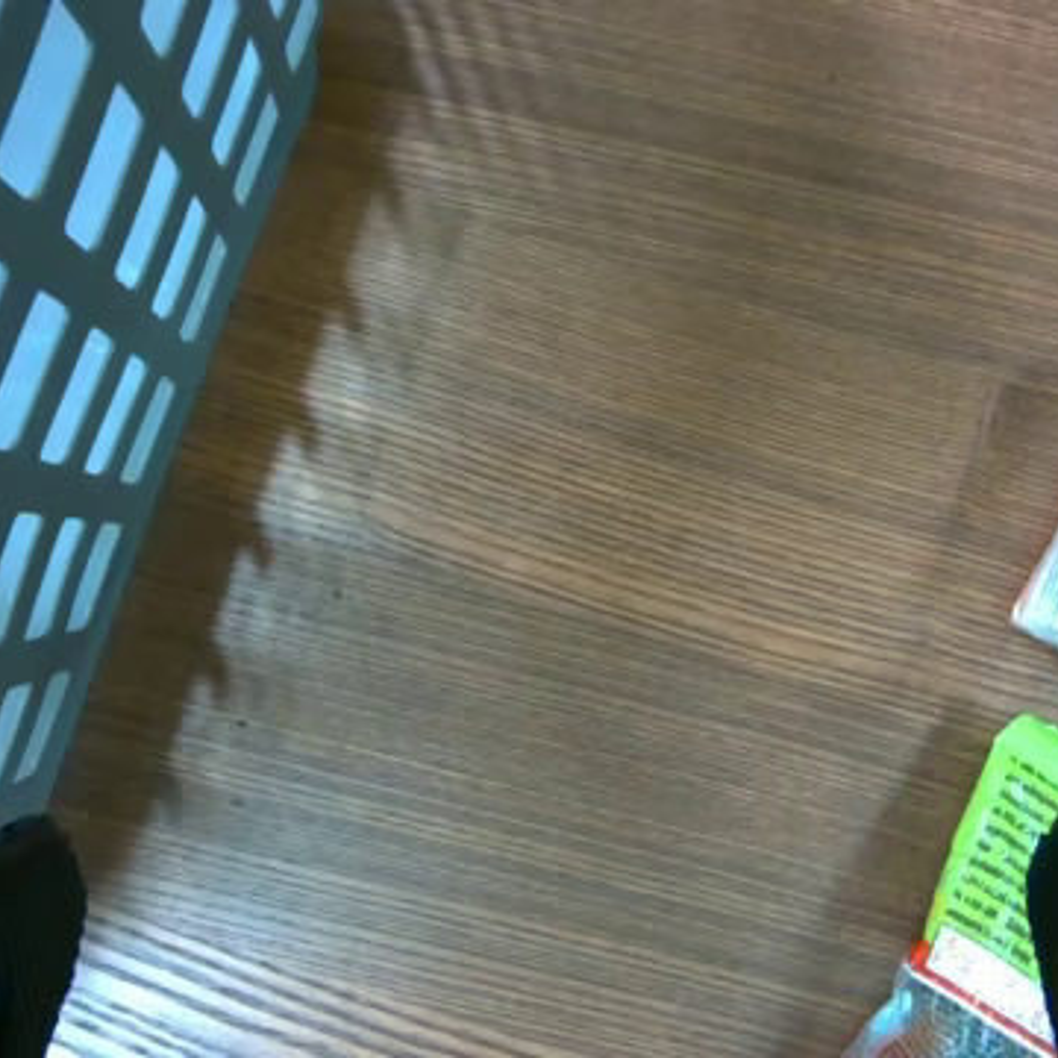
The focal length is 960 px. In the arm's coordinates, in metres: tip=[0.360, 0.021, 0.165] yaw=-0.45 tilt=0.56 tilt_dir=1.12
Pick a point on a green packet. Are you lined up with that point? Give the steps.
Green packet: pixel (1050, 774)
Spot straight below the gripper: (554, 713)
Error right in the image ≈ 0.130 m
Error up in the image ≈ -0.013 m
Image right, in the arm's axes = (cos(yaw), sin(yaw)) = (cos(-0.45), sin(-0.45)) = (0.900, -0.435)
Image up, in the arm's axes = (-sin(yaw), cos(yaw)) = (0.435, 0.900)
Move = error right · image right + error up · image up = 0.130 · (0.900, -0.435) + (-0.013) · (0.435, 0.900) = (0.111, -0.068) m
Goal = tip + move = (0.360, 0.021) + (0.111, -0.068) = (0.471, -0.047) m
Length of the move = √(0.111² + (-0.068)²) = 0.130 m
Lined up (within 0.02 m)? 0.130 ≥ 0.02, so no
